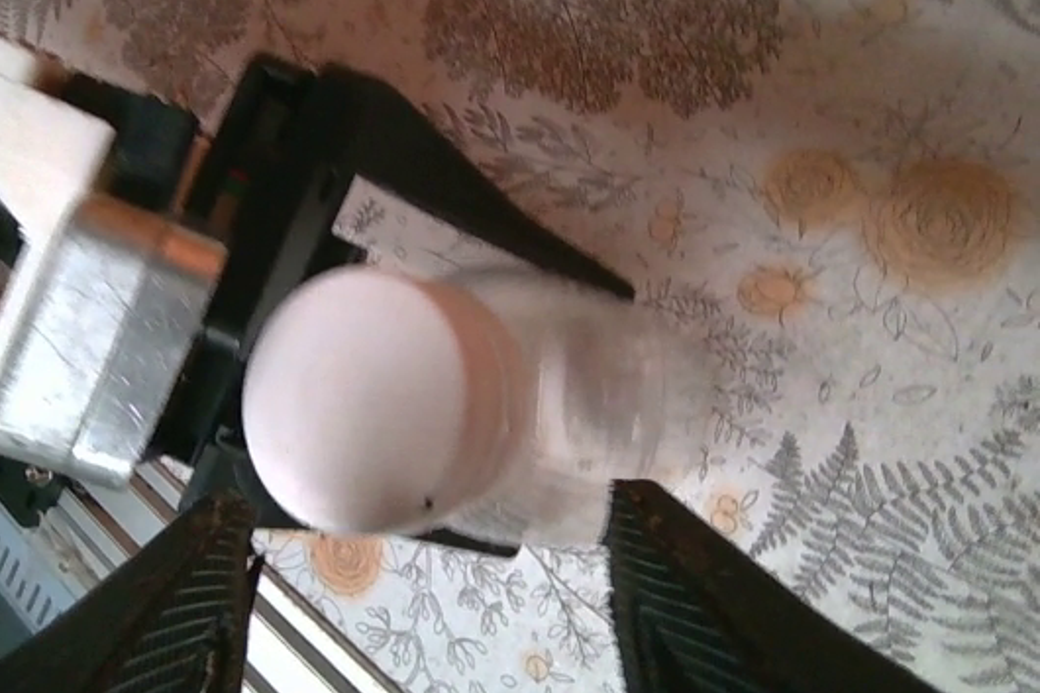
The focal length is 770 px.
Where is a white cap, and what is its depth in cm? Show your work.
Position in the image: (383, 415)
Endpoints: (244, 400), (520, 400)
Size in the image = 520 - 244 = 276 px
Real size ~ 4.2 cm
Distance = focal length * real size / size in the image = 770 * 4.2 / 276 = 11.7 cm
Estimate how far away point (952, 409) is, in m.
0.244
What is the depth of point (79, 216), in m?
0.108
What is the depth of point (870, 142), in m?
0.263
